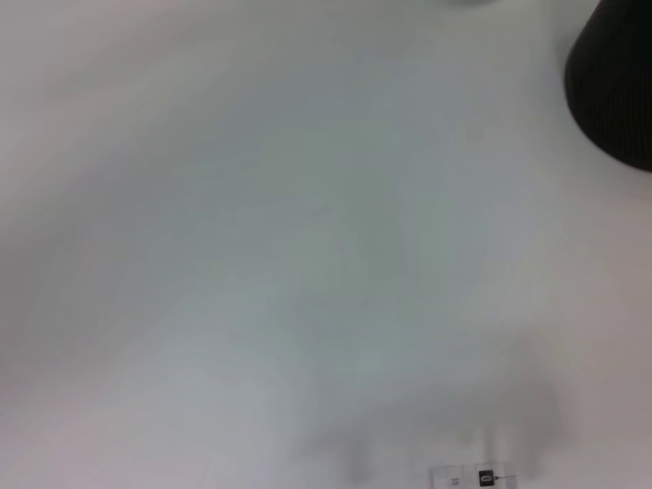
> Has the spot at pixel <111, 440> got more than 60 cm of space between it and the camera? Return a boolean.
false
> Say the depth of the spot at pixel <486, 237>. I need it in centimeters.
24.9 cm
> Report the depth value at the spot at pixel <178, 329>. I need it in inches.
9.4 in
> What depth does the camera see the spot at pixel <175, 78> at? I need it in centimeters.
27.1 cm
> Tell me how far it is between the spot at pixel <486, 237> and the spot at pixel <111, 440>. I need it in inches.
6.4 in
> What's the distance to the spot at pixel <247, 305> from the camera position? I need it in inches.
9.5 in
